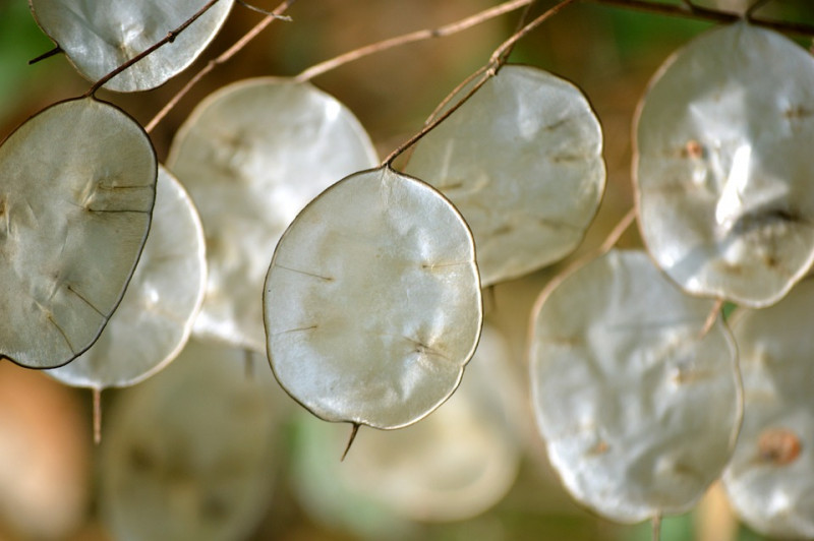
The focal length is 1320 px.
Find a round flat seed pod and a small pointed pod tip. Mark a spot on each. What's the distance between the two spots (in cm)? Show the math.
Round flat seed pod: at (258, 184), depth ~ 21.6 cm
Small pointed pod tip: at (97, 416), depth ~ 19.9 cm
Offset across the image ~ 4.3 cm
Depth offset = 21.6 - 19.9 = 1.7 cm
Total distance = sqrt(offset across the image**2 + depth offset**2) = sqrt(4.3**2 + 1.7**2) = 4.6 cm
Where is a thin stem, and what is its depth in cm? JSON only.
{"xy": [434, 122], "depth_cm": 17.8}
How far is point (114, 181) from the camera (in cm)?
17.5
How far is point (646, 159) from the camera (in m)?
0.202
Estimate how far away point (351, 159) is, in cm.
21.1
